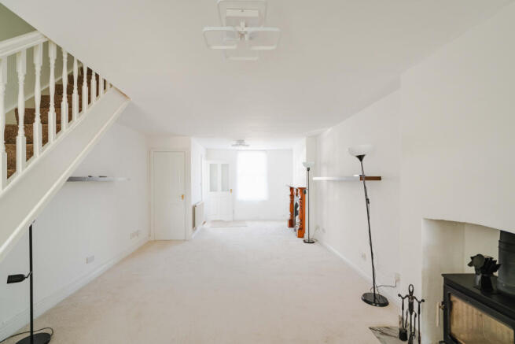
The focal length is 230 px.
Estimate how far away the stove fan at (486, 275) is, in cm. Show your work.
Endpoints: (489, 256), (479, 289)
Physical size ≈ 22.2 cm
Size in pixels = √((489 - 479)² + (289 - 256)²) = 34 px
Distance from the camera = focal length · physical size / size in pixels = 230 · 22.2 / 34 = 150.2 cm
